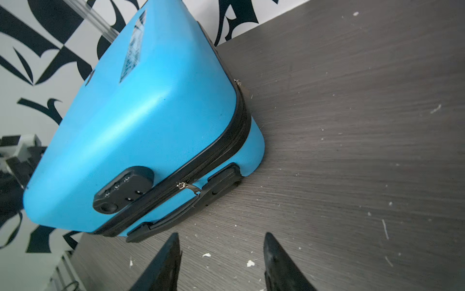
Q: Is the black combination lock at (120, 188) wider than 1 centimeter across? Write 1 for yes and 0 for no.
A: 1
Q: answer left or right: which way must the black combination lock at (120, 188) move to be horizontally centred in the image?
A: right
